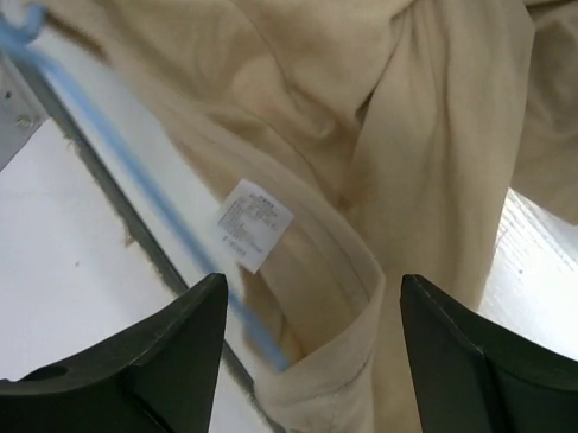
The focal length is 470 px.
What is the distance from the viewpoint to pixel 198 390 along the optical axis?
0.11 meters

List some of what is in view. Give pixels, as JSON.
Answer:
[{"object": "white neck label", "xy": [255, 225]}]

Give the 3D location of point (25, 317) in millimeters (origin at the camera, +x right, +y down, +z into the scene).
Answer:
(-226, 87, 416)

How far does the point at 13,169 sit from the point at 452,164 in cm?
36.0

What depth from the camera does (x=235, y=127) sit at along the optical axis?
0.26 metres

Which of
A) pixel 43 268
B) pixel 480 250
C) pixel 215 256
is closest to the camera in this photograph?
pixel 480 250

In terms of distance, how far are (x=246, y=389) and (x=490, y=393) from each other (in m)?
0.30

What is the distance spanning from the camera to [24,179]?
40.6cm

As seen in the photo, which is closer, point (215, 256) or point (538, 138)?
point (538, 138)

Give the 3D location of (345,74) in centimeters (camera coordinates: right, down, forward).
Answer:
(3.3, -8.1, 26.5)

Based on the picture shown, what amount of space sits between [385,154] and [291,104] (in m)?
0.06

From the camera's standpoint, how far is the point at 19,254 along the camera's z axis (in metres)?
0.41

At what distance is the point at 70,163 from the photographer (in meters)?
0.39

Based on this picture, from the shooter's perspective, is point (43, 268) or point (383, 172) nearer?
point (383, 172)

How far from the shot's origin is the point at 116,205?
38.4cm

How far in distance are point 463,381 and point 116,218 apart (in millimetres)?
338

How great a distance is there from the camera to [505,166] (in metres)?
0.24

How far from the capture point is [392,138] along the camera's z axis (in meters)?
0.26
